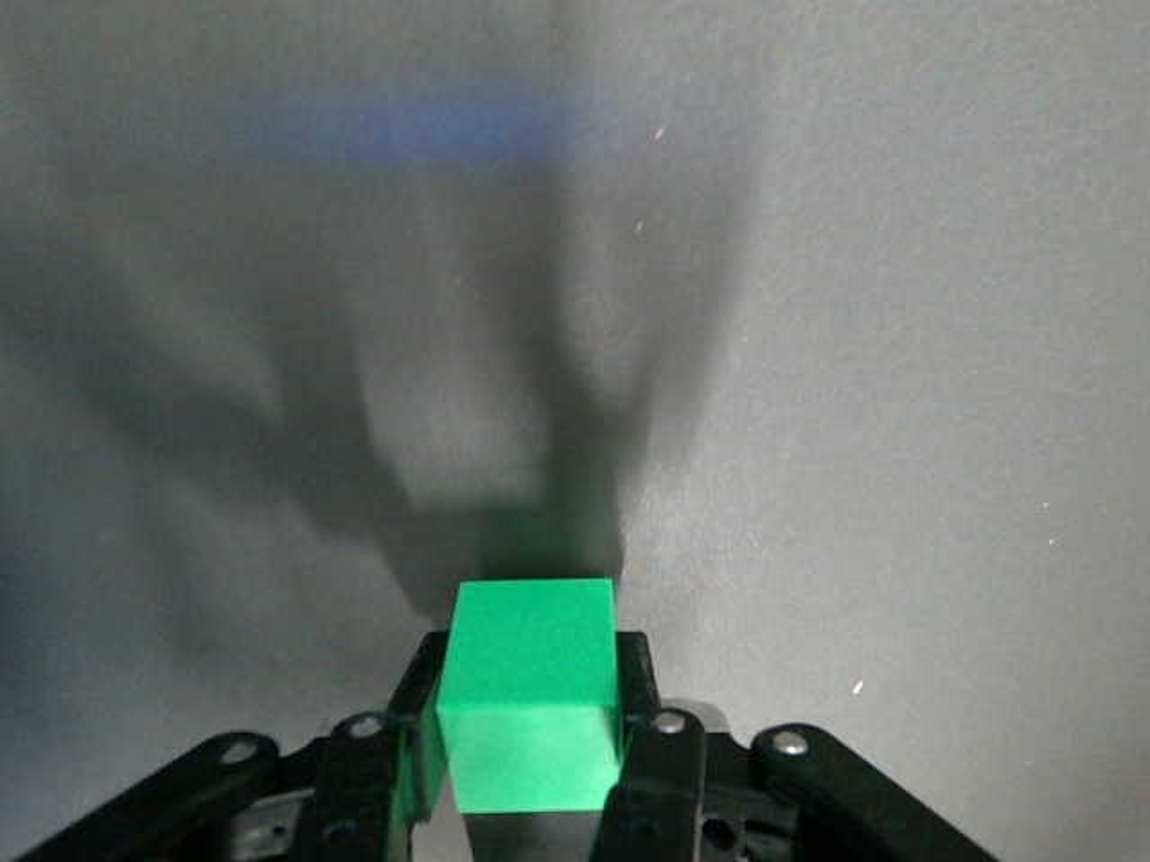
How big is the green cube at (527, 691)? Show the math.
True span ~ 4.5 cm
Edge pixels: (525, 580), (530, 810)
Apparent span = sqrt((530 - 525)**2 + (810 - 580)**2) = 230 px
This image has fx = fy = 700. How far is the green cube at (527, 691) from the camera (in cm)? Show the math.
Distance from the camera = focal length * true span / apparent span = 700 * 4.5 / 230 = 13.7 cm
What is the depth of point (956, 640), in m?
0.183
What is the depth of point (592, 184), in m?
0.118
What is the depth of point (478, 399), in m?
0.139
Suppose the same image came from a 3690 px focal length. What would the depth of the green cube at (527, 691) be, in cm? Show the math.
Distance from the camera = focal length * true span / apparent span = 3690 * 4.5 / 230 = 72.2 cm
